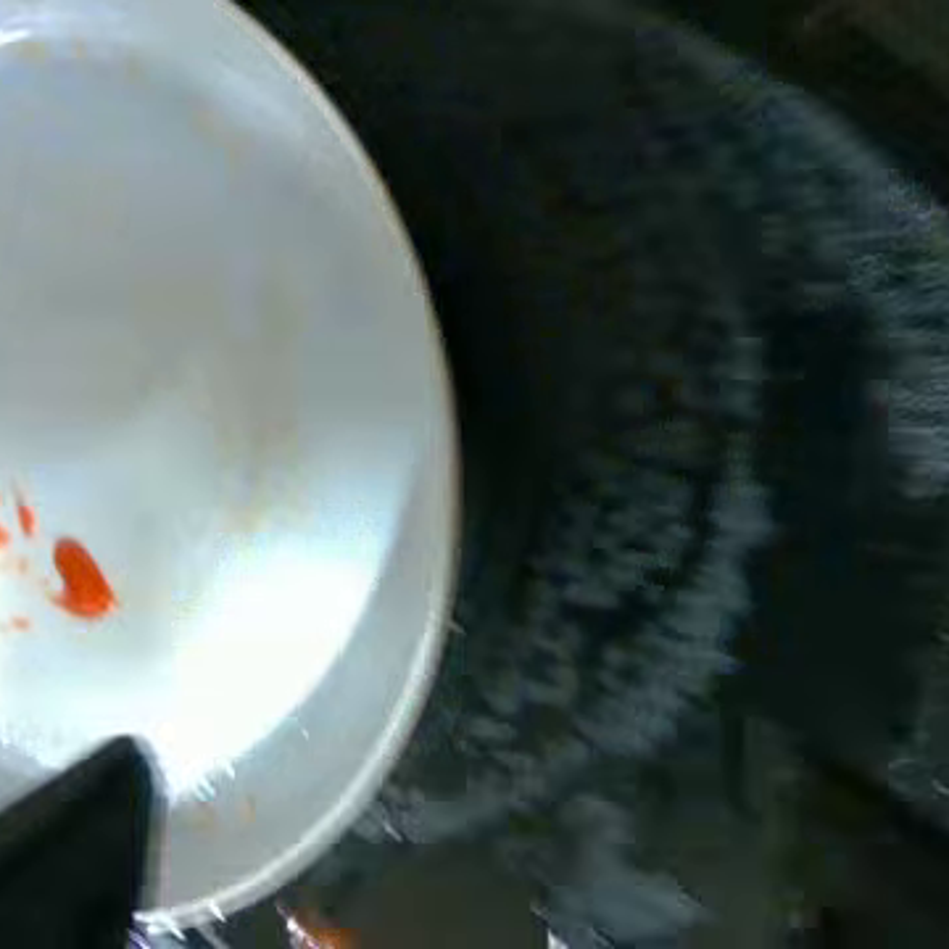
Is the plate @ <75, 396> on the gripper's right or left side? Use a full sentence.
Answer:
Compared with the jaws, the plate @ <75, 396> is off to the left.
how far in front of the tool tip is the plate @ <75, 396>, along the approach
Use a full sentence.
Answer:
Depth-wise, along the approach, the plate @ <75, 396> lies in front of the fingers by 92 mm.
